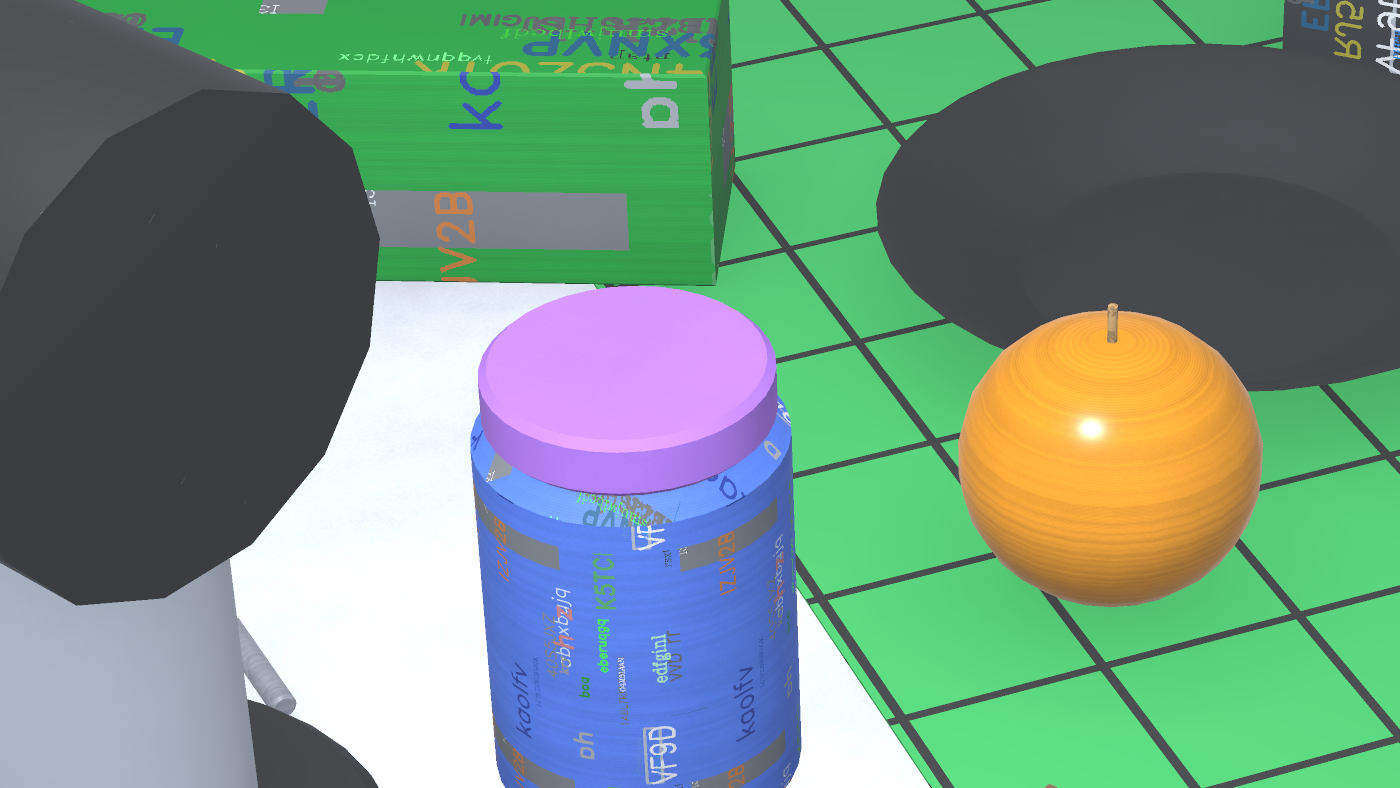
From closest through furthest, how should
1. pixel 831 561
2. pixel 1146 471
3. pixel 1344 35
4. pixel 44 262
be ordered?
pixel 44 262 → pixel 1146 471 → pixel 831 561 → pixel 1344 35

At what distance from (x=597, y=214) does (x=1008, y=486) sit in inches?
7.93

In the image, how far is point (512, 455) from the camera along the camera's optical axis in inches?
36.67

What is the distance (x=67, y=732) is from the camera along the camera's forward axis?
33.89 inches

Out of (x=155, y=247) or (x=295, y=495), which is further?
(x=295, y=495)

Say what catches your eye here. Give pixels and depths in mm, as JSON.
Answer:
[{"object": "jar", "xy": [637, 546], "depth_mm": 927}]

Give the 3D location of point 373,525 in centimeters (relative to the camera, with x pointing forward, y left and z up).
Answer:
(109.8, 8.6, -3.5)

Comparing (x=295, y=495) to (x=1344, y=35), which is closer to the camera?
(x=295, y=495)

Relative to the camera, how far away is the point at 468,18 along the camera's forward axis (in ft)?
3.881

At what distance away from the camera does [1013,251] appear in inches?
46.79

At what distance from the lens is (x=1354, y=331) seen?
114.9 cm

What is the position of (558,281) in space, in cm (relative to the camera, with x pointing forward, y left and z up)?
(119.2, 4.0, 3.2)

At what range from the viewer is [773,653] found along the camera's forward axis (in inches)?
37.97

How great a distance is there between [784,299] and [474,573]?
15.1 cm

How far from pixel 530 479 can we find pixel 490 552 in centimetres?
2.8

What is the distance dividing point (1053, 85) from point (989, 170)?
0.041 meters

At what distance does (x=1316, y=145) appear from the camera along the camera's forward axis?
1222 mm

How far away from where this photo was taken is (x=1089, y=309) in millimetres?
1163
